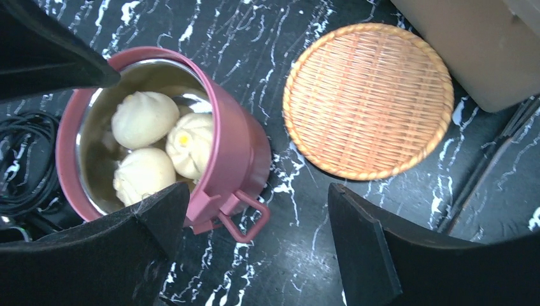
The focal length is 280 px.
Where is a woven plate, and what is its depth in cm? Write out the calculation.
Position in the image: (368, 95)
Endpoints: (309, 160), (426, 43)
Span in pixels = √((426 - 309)² + (160 - 43)²) = 165 px
Actual span ≈ 17.7 cm
Distance = focal length · actual span / span in pixels = 280 · 17.7 / 165 = 30.0 cm
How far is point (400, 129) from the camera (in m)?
0.297
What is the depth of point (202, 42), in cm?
39.6
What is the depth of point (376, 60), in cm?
31.4
